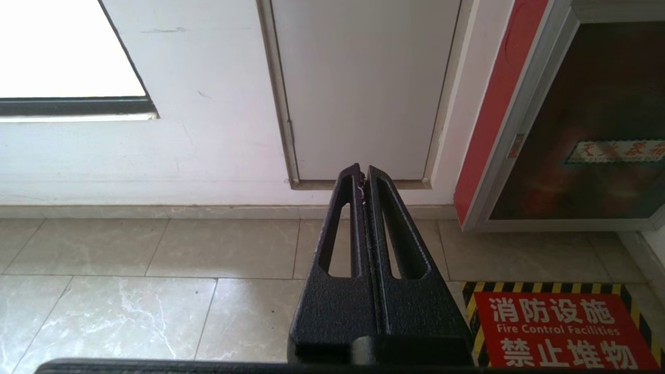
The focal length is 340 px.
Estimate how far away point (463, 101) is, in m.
1.053
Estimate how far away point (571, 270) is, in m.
1.263
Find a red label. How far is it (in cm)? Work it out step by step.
Position in the image: (548, 330)
Edges: (483, 329), (638, 332)
Size in the image = √((638 − 483)² + (332 − 329)²) = 155 px
Real size ≈ 50.0 cm
Depth = focal length × real size / size in the image = 340 × 50.0 / 155 = 109.7 cm
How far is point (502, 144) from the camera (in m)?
0.945
